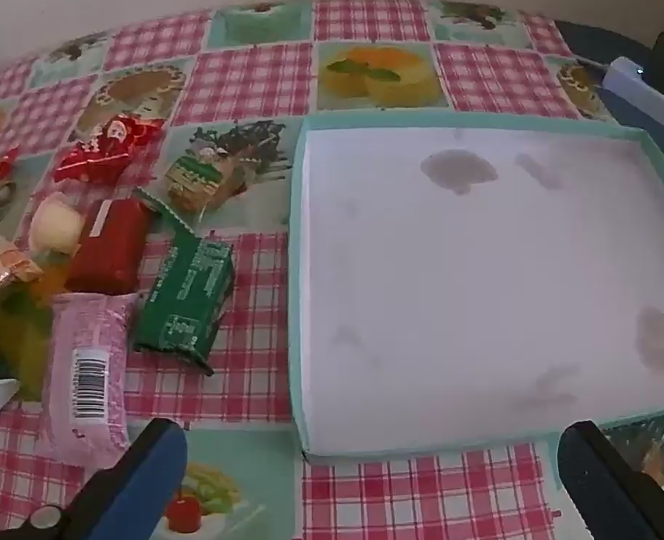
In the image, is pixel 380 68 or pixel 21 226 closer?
pixel 21 226

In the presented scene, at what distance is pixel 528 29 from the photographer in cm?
44.2

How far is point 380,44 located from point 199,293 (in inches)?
12.94

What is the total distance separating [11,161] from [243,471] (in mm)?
365

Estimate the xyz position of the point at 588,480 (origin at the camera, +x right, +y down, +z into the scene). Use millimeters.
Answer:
(54, 45, 76)

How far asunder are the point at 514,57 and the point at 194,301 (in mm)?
405

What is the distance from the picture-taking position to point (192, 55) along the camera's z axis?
430mm

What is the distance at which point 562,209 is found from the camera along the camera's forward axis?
292 millimetres

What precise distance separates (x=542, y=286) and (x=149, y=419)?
246mm

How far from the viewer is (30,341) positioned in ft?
0.833

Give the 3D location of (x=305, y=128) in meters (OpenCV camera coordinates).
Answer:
(-0.020, -0.101, 0.311)

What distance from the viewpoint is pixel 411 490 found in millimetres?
197

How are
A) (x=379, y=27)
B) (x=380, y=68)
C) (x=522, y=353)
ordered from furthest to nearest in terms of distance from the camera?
(x=379, y=27) > (x=380, y=68) > (x=522, y=353)

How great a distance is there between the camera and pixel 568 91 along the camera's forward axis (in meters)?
0.385

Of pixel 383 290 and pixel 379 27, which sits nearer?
pixel 383 290

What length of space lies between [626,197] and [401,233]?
19.2 centimetres

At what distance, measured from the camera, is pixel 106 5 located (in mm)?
480

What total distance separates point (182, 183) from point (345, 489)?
22.1cm

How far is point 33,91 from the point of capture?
0.434m

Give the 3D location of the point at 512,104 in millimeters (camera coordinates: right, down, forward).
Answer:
(161, -153, 367)

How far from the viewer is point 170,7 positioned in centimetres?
49.4

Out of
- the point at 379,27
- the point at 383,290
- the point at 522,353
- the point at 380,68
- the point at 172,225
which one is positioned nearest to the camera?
the point at 522,353

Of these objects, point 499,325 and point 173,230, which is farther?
point 173,230
